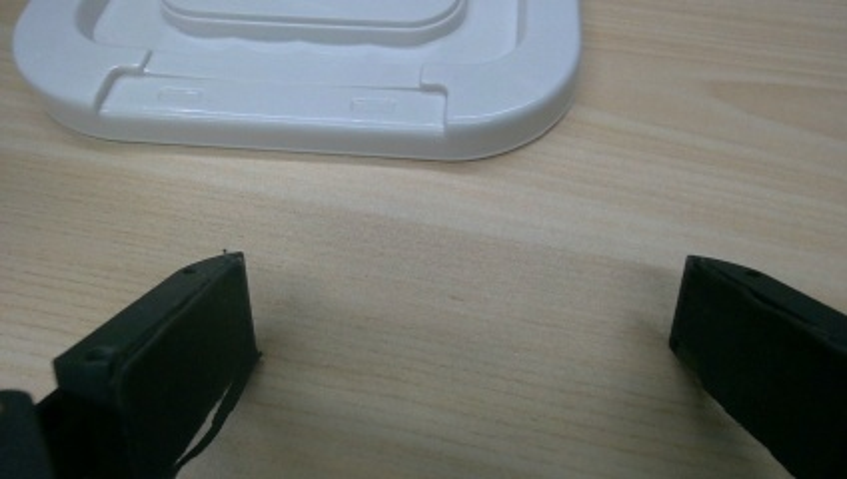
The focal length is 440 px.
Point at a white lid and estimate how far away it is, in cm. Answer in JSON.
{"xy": [434, 78], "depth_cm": 11.8}
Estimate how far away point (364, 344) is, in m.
0.10
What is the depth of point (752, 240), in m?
0.11
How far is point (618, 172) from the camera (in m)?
0.12
